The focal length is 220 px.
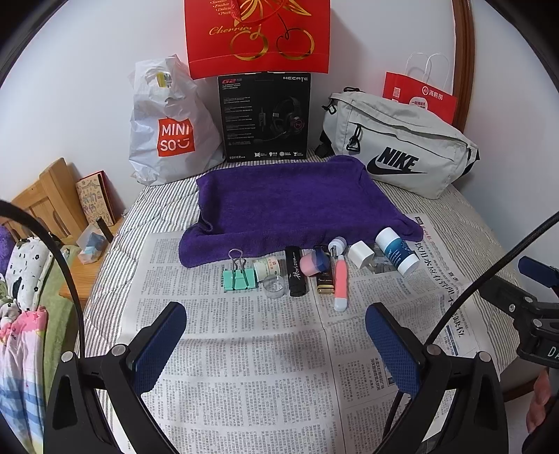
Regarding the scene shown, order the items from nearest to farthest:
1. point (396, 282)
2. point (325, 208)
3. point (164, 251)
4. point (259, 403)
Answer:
point (259, 403), point (396, 282), point (164, 251), point (325, 208)

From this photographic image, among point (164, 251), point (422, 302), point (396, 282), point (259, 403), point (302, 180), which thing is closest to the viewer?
point (259, 403)

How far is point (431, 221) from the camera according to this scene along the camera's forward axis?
0.365m

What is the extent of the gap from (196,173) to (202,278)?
12.02 inches

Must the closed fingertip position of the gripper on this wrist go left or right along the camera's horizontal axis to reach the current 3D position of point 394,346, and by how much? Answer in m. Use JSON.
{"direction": "right", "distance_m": 0.050}

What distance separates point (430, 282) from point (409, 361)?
27.8 centimetres

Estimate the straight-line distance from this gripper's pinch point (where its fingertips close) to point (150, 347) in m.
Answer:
0.081

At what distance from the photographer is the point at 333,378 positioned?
18.8cm

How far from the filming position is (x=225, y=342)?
21.9cm

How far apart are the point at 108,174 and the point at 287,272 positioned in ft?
2.436

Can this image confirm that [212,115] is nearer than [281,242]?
No

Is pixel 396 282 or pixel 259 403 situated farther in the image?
pixel 396 282

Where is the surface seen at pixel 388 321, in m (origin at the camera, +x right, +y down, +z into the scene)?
(0.051, 0.036, 0.084)

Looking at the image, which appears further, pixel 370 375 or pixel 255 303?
pixel 255 303

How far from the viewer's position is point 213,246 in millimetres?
294

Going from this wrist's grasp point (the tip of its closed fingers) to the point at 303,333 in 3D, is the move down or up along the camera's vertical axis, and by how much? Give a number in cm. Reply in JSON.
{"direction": "down", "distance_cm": 6.8}

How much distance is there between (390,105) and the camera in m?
0.370

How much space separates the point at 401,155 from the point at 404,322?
356 mm

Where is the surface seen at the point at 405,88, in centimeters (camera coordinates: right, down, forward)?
(33.6, -40.3, 37.3)

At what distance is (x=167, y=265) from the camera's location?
0.301 metres

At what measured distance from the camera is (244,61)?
0.336m

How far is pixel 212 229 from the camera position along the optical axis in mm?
328

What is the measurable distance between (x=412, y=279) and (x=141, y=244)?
0.458 m

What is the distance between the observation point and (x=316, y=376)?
0.625 ft

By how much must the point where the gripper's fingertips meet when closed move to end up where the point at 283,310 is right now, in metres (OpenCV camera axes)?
(0.009, 0.047, 0.122)

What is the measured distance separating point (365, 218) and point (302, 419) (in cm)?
32.8

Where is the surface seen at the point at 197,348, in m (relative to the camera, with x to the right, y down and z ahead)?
(-0.090, 0.120, 0.211)
